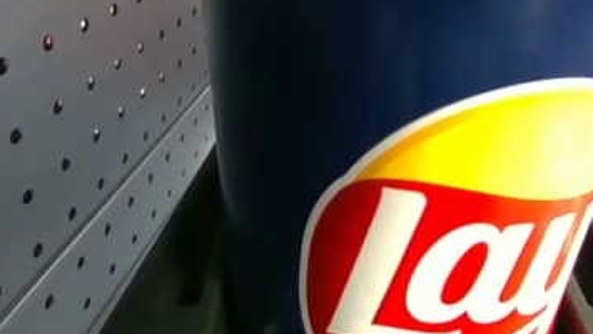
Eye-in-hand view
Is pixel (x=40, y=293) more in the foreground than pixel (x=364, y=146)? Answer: No.
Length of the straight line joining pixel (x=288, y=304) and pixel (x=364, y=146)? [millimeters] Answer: 24 millimetres.
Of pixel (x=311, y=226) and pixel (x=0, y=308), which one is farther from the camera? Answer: Pixel (x=0, y=308).
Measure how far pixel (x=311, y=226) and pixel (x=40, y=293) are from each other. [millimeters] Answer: 212 millimetres.
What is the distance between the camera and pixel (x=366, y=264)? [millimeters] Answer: 60 millimetres.
